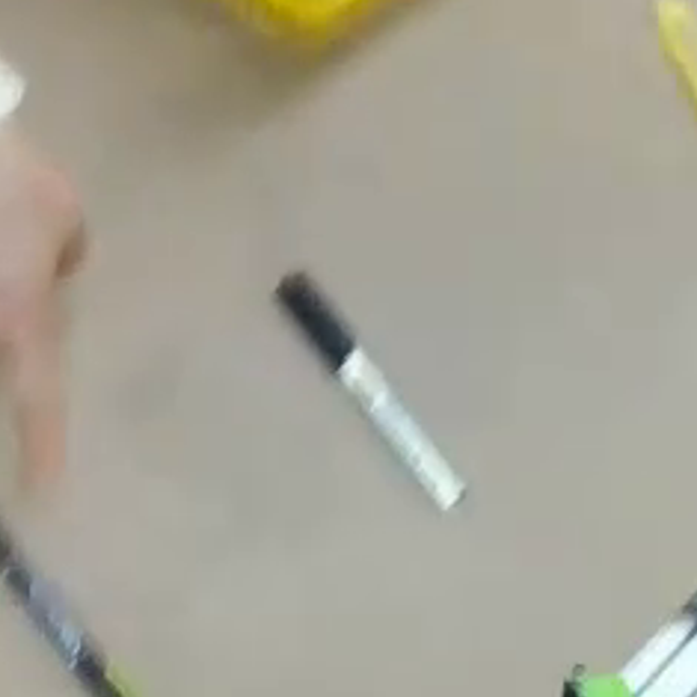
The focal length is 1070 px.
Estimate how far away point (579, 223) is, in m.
0.54
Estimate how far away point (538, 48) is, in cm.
56.4
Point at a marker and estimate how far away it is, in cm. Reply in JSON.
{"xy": [306, 304], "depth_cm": 51.1}
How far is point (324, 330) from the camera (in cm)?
50.9
